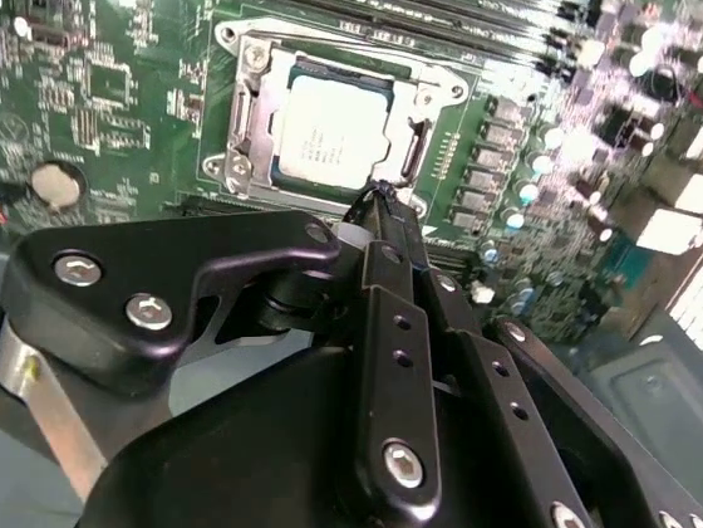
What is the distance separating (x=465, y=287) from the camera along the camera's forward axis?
0.250m

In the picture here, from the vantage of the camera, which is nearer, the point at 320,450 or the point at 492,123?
the point at 320,450

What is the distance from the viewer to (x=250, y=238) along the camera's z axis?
9.9cm

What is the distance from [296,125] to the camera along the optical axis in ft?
0.668

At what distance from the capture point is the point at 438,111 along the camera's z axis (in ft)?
0.679

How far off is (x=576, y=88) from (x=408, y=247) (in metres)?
0.125

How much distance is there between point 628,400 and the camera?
0.685 feet

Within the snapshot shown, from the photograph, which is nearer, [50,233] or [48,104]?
[50,233]

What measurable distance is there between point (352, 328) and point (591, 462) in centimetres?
5.2

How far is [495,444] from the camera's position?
7.8cm

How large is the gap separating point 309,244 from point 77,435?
0.056m

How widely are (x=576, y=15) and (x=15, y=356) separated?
0.204 metres

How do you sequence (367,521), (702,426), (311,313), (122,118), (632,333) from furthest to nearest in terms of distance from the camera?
(632,333) → (122,118) → (702,426) → (311,313) → (367,521)

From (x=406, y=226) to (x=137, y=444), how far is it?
0.338 ft

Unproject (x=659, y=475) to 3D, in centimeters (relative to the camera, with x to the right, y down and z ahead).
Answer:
(5.6, 3.8, 9.0)

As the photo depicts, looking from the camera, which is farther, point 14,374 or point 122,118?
point 122,118

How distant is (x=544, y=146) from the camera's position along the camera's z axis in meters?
0.218

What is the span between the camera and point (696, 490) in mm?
173

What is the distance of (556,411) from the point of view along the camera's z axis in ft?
0.336

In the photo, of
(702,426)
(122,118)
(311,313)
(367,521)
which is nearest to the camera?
(367,521)

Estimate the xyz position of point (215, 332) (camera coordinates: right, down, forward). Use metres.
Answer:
(-0.027, 0.014, 0.099)

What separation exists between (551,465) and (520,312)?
20.4 cm

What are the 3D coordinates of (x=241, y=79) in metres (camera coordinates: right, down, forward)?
(-0.044, -0.073, 0.196)
